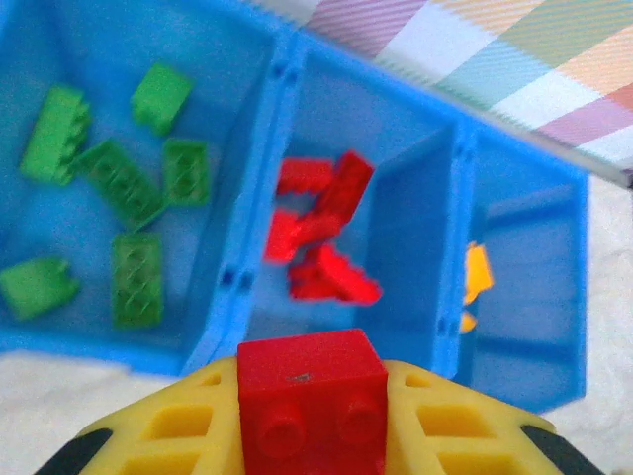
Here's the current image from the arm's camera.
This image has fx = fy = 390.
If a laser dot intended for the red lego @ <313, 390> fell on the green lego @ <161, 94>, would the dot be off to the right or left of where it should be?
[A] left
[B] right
[A]
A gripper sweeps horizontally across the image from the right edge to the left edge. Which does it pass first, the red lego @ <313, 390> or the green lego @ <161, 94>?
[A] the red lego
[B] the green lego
[A]
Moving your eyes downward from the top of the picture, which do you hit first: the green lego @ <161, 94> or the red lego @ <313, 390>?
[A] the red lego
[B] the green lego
[B]
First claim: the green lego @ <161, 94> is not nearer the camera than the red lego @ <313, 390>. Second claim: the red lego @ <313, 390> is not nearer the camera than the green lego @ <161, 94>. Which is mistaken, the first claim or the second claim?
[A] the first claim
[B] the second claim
[B]
